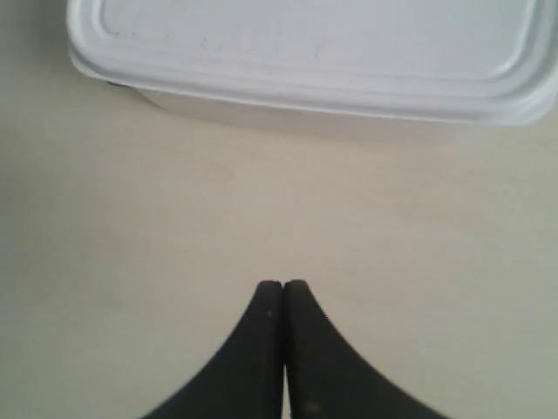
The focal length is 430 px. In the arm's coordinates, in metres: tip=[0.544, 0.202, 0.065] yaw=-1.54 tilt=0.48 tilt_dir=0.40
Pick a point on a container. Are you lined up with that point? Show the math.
Container: pixel (305, 43)
Spot straight below the gripper: (310, 281)
Gap right in the picture ≈ 0.003 m
Gap up in the picture ≈ 0.089 m
Picture right, in the arm's axes = (cos(yaw), sin(yaw)) = (cos(-1.54), sin(-1.54)) = (0.031, -1.000)
Picture up, in the arm's axes = (-sin(yaw), cos(yaw)) = (1.000, 0.031)
Move = gap right · picture right + gap up · picture up = 0.003 · (0.031, -1.000) + 0.089 · (1.000, 0.031) = (0.089, 0.000) m
Goal = tip + move = (0.544, 0.202) + (0.089, 0.000) = (0.633, 0.202) m
Distance to move = √(0.089² + 0.000²) = 0.089 m
Lined up (within 0.02 m)? 0.089 ≥ 0.02, so no
